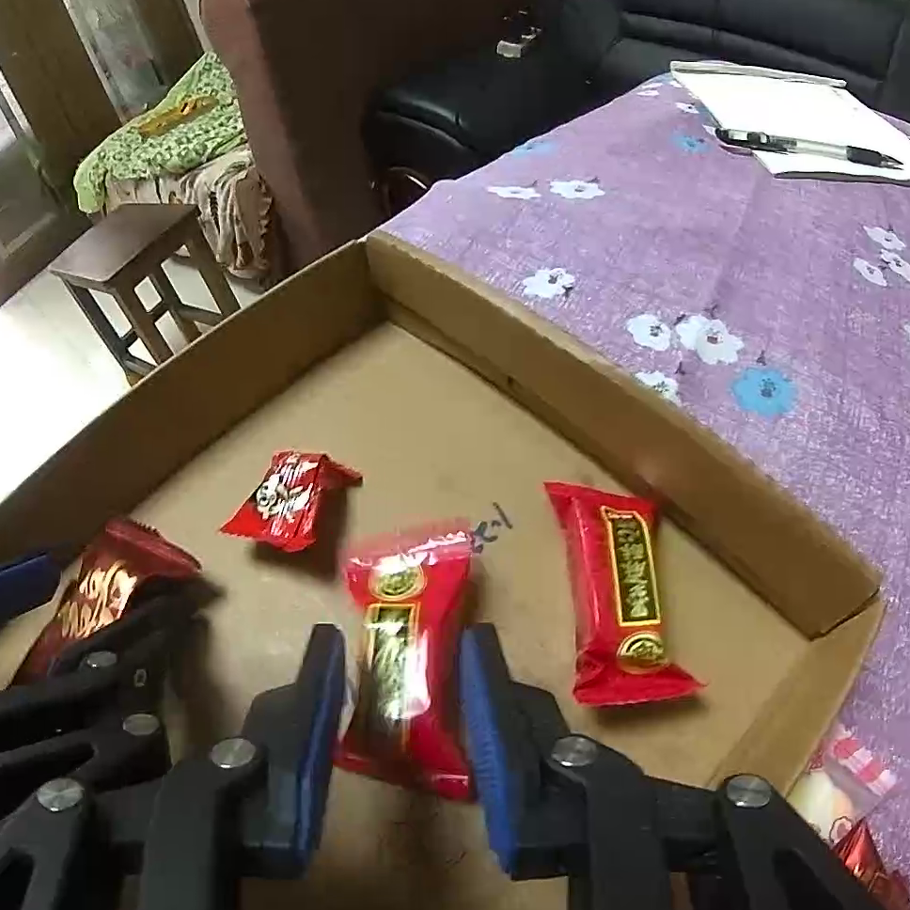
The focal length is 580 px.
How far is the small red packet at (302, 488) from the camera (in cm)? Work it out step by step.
Real size ≈ 3.3 cm
Endpoints: (262, 545), (327, 455)
Apparent size = √((327 - 262)² + (545 - 455)²) = 111 px
Distance = focal length · real size / apparent size = 580 · 3.3 / 111 = 17.2 cm
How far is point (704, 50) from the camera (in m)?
0.843
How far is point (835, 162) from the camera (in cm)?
25.5
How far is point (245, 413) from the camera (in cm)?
20.7
